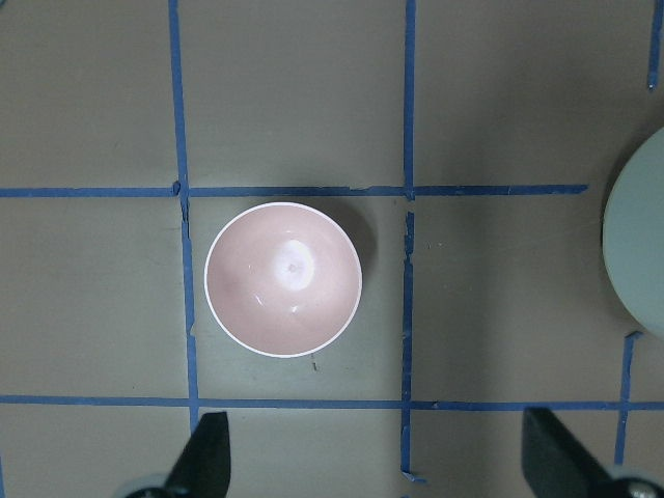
What's the camera depth reading for the point at (212, 417)?
Options: 3.1 in | 5.5 in
-> 5.5 in
Straight-line distance, the point at (471, 98) to the point at (586, 153)?
Options: 5.2 in | 11.4 in
-> 5.2 in
How far into the scene is the point at (471, 98), counting from the camera?
Options: 28.3 in | 19.3 in | 13.2 in | 41.4 in
-> 19.3 in
Straight-line distance, the point at (155, 243) to the point at (298, 383)?
Options: 4.1 in | 8.7 in
-> 8.7 in
What distance separates the point at (528, 26) from the camera?
Options: 12.1 in | 18.9 in
-> 18.9 in
Tell me the distance from the viewpoint to the point at (298, 383).
Options: 3.5 in | 21.3 in | 6.4 in | 11.7 in
-> 21.3 in
what's the real distance the point at (202, 26) to the point at (528, 26)
Options: 12.9 in | 27.3 in | 57.5 in | 121.4 in
-> 12.9 in
